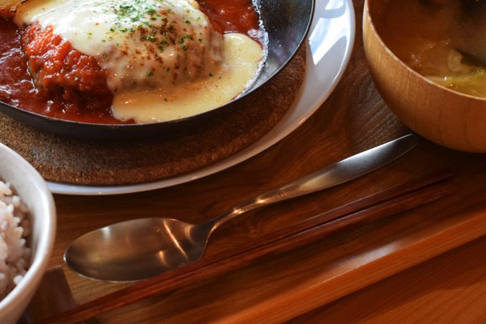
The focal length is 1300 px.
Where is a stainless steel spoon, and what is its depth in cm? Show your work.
Location: (188, 238)
Opposite edges: (73, 270), (415, 142)
Apparent size = √((415 − 73)² + (270 − 142)²) = 365 px
Real size ≈ 16.2 cm
Distance = focal length × real size / apparent size = 1300 × 16.2 / 365 = 57.7 cm
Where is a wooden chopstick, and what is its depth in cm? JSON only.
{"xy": [255, 253], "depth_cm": 57.0}
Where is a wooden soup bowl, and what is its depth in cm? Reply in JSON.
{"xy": [472, 110], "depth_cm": 57.7}
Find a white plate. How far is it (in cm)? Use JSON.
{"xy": [307, 101], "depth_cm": 64.0}
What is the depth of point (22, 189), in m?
0.543
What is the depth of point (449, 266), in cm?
60.4
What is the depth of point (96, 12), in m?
0.656
